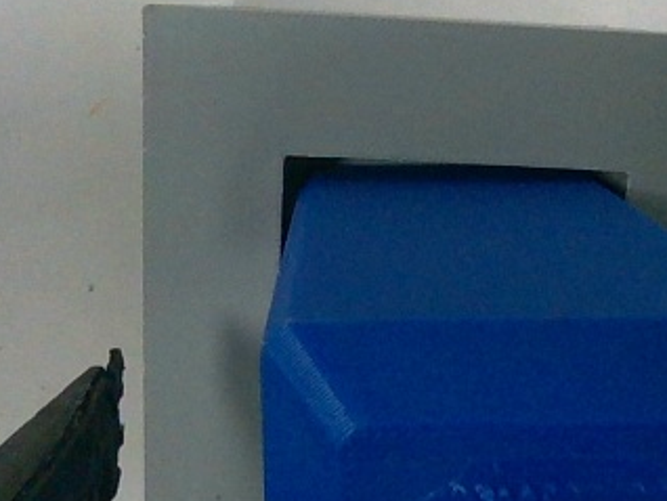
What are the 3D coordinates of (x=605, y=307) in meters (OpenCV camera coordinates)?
(0.025, 0.005, 0.076)

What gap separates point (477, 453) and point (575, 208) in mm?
50

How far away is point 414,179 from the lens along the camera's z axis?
0.123 metres

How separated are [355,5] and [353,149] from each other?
8.1 cm

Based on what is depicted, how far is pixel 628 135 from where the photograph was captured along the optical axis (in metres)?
0.117

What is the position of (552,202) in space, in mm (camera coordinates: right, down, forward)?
(29, -7, 111)

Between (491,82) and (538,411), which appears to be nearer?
(538,411)

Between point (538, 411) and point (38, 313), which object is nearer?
point (538, 411)

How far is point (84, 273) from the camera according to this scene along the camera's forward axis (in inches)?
8.08

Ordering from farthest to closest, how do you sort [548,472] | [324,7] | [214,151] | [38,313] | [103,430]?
1. [38,313]
2. [324,7]
3. [214,151]
4. [103,430]
5. [548,472]

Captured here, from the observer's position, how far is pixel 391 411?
6.8 centimetres

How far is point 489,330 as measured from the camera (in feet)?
0.239

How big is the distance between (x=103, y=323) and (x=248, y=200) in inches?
3.96

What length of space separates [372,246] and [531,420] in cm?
3.2

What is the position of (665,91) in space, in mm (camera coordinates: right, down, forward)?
(47, -23, 116)

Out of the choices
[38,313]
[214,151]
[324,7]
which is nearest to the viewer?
[214,151]

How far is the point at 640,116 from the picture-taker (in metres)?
0.117

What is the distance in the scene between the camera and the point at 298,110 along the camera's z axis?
11.8 cm

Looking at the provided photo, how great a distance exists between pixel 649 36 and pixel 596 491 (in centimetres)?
7.0

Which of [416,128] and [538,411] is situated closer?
[538,411]

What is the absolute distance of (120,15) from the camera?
189mm

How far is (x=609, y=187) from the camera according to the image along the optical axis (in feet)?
0.399
